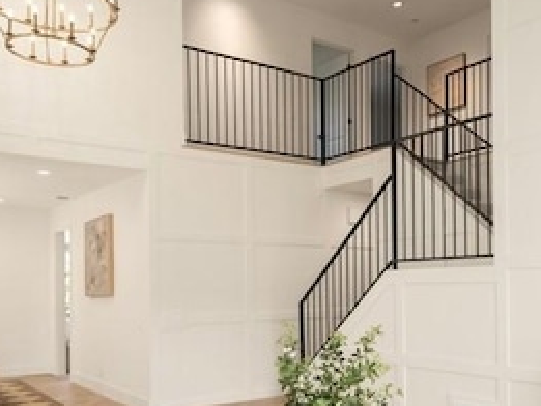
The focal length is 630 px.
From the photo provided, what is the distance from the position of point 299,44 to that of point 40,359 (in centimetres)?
617

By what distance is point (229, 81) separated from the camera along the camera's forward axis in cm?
861

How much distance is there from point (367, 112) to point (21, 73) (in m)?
5.16

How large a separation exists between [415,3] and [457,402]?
21.2ft

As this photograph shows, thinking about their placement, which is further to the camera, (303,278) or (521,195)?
(303,278)

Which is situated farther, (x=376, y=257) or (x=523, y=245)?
(x=376, y=257)

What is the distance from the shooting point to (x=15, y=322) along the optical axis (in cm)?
1004

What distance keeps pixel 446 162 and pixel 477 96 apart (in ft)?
9.85

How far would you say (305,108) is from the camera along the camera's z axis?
30.9ft

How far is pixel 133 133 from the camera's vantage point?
22.1 feet

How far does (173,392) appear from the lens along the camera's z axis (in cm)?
668

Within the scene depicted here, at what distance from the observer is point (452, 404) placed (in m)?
4.52

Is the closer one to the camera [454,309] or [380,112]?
[454,309]

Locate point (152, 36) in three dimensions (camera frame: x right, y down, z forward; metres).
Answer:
(-1.13, -1.66, 6.94)

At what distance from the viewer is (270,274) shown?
7479mm

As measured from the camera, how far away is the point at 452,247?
5749 millimetres

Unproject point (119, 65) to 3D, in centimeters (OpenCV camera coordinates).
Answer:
(-141, -131, 670)

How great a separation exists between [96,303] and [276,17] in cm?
466

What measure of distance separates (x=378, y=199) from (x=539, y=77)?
260cm

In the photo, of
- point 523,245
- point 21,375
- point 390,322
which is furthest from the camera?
point 21,375

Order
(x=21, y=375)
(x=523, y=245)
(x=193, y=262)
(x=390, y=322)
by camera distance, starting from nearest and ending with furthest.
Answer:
(x=523, y=245) → (x=390, y=322) → (x=193, y=262) → (x=21, y=375)

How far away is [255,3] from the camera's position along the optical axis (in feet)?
30.3

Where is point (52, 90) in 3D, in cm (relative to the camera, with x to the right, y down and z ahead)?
(-192, -99, 635)
